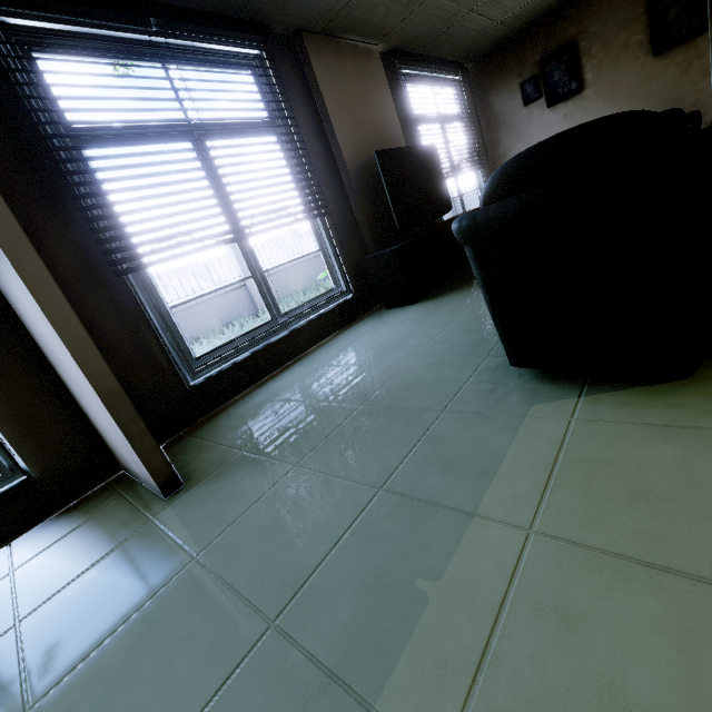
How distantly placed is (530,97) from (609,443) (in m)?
7.10

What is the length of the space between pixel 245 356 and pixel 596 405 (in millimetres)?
2452

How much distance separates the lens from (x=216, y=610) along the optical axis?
40.7 inches

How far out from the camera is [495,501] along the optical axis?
3.38ft

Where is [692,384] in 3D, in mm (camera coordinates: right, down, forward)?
(1113, 94, 1178)

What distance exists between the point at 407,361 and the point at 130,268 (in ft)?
6.35

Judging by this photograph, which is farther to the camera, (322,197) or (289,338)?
(322,197)

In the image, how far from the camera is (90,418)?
212cm

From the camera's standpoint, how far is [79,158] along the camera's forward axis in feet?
7.22

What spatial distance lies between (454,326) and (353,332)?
1.20 metres

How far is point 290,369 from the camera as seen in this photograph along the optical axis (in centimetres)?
307

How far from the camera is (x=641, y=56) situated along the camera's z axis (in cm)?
505

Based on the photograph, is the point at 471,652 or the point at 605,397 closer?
the point at 471,652

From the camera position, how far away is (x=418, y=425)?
5.07 ft

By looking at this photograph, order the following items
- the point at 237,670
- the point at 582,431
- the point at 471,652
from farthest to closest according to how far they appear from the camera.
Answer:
the point at 582,431 → the point at 237,670 → the point at 471,652

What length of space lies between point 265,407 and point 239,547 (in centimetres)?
126

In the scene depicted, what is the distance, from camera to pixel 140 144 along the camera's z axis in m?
2.43

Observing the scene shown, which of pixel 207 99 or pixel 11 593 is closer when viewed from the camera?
pixel 11 593

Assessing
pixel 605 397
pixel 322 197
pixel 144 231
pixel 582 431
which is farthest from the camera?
pixel 322 197

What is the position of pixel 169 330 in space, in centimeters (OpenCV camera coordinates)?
(-133, -18, 254)

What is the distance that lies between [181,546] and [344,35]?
4902 mm

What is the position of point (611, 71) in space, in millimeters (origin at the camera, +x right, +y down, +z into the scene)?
(3804, -4235, 5305)

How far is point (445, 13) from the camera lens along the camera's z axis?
4.22 m
